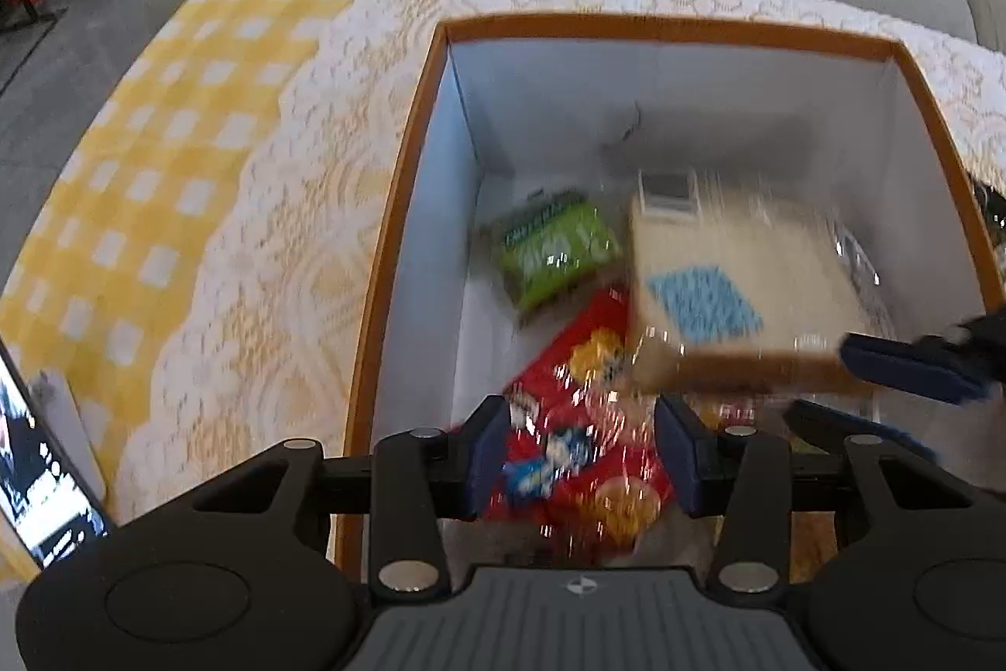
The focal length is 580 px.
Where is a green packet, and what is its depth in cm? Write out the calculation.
Pixel: (558, 249)
Opposite edges: (499, 274), (599, 212)
Span in pixels = √((599 - 499)² + (274 - 212)²) = 118 px
Actual span ≈ 5.4 cm
Distance from the camera = focal length × actual span / span in pixels = 580 × 5.4 / 118 = 26.5 cm
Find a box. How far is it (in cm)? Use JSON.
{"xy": [392, 249], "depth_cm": 18.1}
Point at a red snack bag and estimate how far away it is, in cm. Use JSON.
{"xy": [578, 420], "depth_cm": 20.6}
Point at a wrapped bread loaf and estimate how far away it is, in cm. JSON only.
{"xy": [717, 296], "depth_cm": 22.0}
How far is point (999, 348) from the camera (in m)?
0.127
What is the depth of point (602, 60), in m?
0.243
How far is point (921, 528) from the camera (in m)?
0.062
